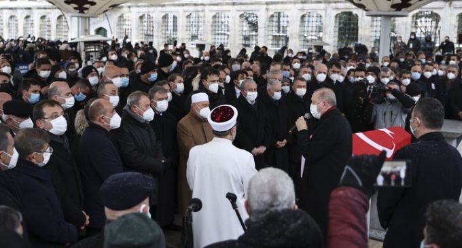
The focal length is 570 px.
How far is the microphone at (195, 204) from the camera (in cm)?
409.0
